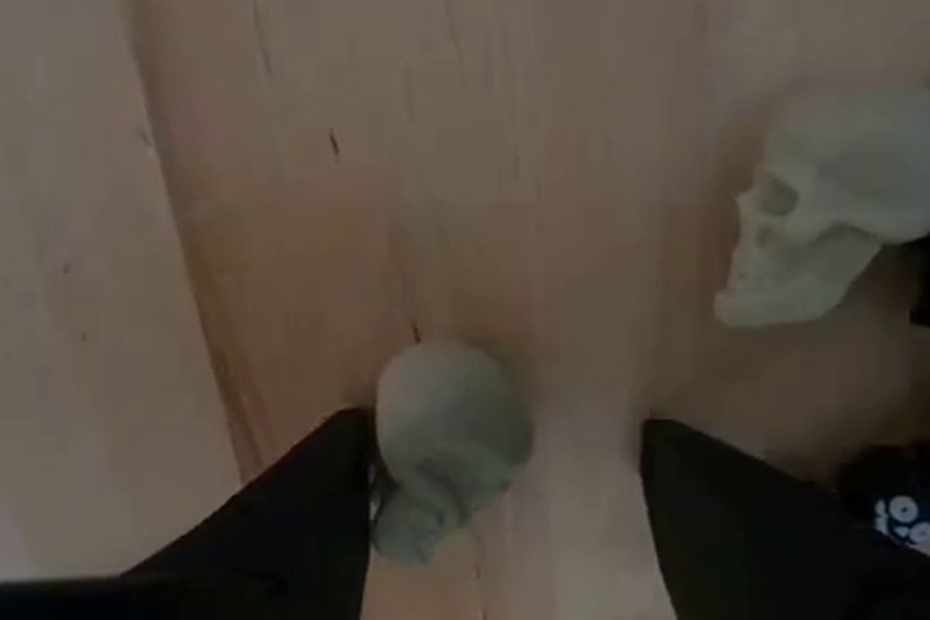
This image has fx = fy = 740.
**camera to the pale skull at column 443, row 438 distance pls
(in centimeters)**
around 9.5cm

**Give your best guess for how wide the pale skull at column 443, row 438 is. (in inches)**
around 0.8in

